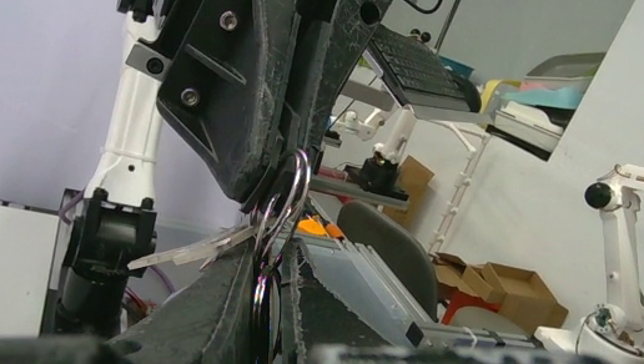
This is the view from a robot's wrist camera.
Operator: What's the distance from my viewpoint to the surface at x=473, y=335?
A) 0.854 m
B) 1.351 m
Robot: A
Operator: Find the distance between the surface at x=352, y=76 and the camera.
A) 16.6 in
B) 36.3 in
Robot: B
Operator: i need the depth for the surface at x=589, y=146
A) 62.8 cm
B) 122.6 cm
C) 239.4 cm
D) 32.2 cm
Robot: C
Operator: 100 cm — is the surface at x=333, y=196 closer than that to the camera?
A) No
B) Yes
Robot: A
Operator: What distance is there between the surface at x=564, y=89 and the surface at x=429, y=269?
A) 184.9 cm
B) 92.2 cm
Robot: A
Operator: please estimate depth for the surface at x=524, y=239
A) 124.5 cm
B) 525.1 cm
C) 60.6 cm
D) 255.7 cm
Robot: D
